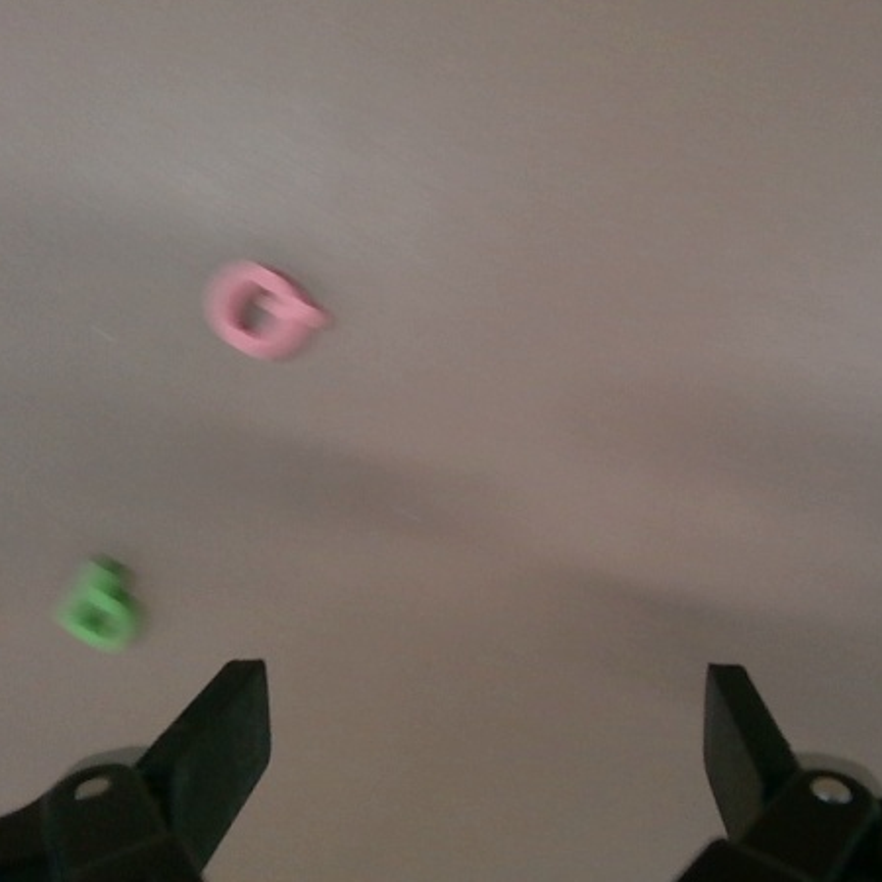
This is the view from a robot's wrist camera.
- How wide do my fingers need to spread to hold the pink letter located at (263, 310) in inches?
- ~1.6 inches.
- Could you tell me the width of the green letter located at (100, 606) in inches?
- ~1.3 inches.
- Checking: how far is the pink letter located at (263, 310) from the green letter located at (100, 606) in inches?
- ~5.4 inches.
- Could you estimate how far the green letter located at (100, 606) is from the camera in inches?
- ~11.8 inches.
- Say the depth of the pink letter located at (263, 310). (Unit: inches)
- ~11.2 inches.
